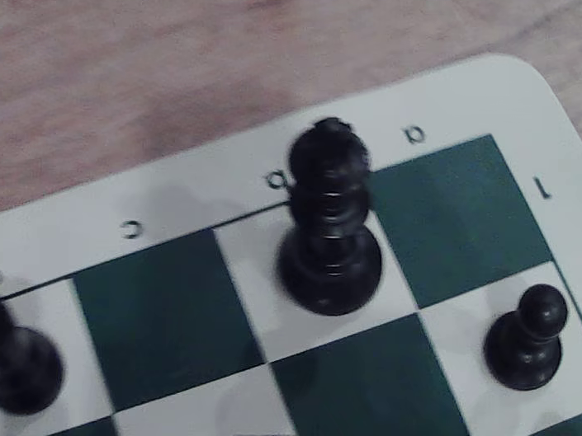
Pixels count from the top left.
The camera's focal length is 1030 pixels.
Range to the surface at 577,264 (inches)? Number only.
9.5
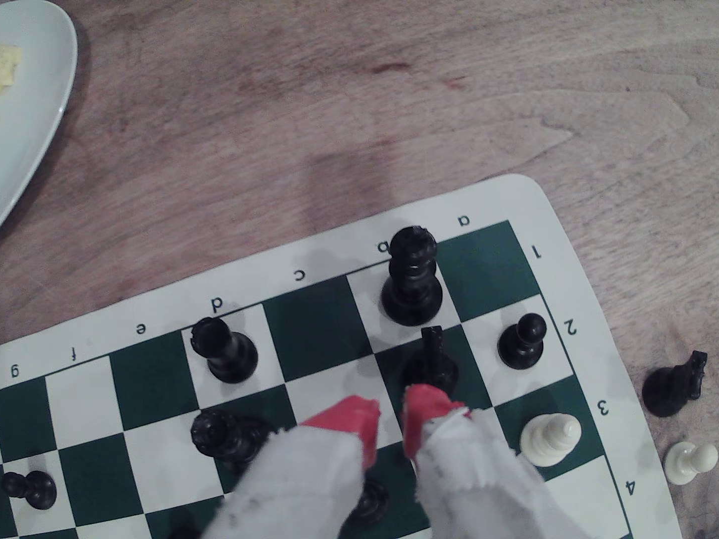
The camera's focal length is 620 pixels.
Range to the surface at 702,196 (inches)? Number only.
10.5
